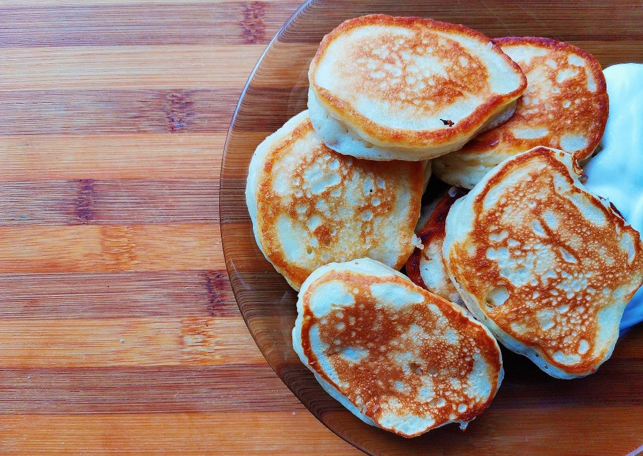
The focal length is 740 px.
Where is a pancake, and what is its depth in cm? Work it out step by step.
Position in the image: (408, 88)
Edge pixels: (310, 91), (524, 82)
Size in pixels = √((524 - 310)² + (91 - 82)²) = 214 px
Actual size ≈ 9.2 cm
Distance from the camera = focal length · actual size / size in pixels = 740 · 9.2 / 214 = 31.8 cm
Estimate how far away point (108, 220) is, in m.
0.397
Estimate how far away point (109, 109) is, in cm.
40.0
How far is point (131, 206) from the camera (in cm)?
39.7
